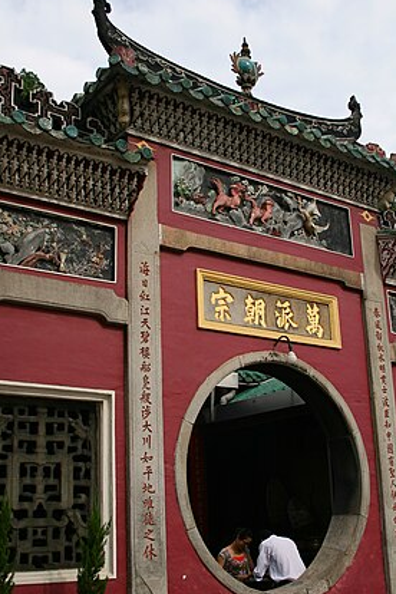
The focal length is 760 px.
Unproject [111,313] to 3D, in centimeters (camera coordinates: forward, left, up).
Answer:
(566, 65, -12)

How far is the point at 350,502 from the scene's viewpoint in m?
6.92

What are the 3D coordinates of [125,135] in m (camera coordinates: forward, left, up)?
(6.15, 0.58, 1.30)

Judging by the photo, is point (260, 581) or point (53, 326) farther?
point (260, 581)

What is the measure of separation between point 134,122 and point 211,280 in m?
1.44

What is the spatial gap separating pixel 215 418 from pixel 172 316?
4.29 meters

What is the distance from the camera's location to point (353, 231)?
7.66m

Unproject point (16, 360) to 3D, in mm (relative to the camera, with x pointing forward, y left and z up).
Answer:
(5174, 1236, -435)

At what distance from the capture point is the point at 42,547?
5068 mm

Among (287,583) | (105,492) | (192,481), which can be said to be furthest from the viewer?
(192,481)

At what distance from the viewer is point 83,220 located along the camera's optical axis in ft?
19.0

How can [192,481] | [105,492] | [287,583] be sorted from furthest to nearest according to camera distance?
[192,481] → [287,583] → [105,492]

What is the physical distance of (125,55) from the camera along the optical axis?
6047 millimetres

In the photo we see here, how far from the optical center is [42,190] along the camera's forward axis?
5.60 metres

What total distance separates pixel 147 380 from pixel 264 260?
67.8 inches

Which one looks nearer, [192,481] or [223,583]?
[223,583]

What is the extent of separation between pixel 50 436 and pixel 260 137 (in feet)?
10.8

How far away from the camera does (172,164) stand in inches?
252

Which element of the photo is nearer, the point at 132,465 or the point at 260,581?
the point at 132,465

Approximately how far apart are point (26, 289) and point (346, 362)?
3269 mm

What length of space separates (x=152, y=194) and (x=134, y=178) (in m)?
0.27

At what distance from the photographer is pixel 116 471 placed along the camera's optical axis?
541 centimetres

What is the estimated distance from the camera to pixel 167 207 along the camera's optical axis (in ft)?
20.5
